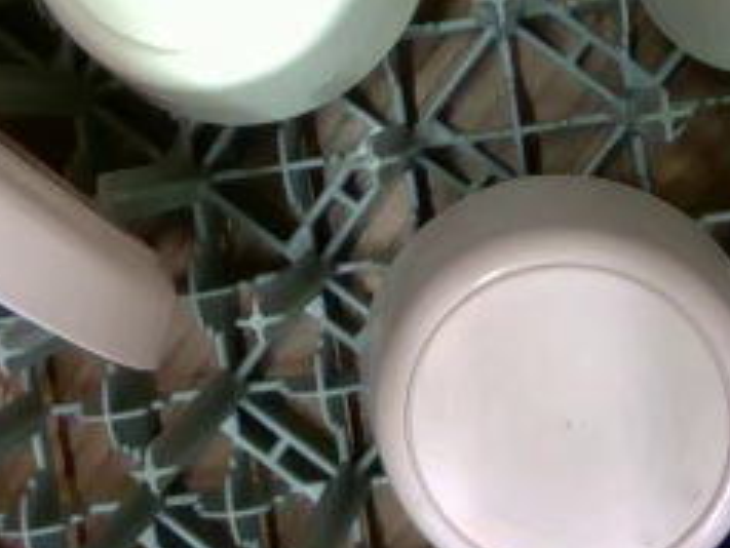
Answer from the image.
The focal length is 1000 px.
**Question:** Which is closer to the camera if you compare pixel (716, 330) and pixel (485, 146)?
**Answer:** Pixel (716, 330) and pixel (485, 146) differ in depth, and the closer of them is pixel (716, 330).

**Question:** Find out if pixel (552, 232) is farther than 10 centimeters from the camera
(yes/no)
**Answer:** yes

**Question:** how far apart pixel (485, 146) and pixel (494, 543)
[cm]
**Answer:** The distance from pixel (485, 146) to pixel (494, 543) is 13.3 centimeters.

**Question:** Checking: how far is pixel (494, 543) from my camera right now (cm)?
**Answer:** The distance between the lens and pixel (494, 543) is 25.7 centimeters.

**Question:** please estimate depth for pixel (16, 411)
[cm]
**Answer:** The depth of pixel (16, 411) is 36.5 centimeters.

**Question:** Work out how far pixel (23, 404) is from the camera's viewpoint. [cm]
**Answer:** The distance between the lens and pixel (23, 404) is 36.9 centimeters.

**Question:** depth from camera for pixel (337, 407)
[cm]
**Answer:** In this image, the depth of pixel (337, 407) is roughly 35.5 centimeters.

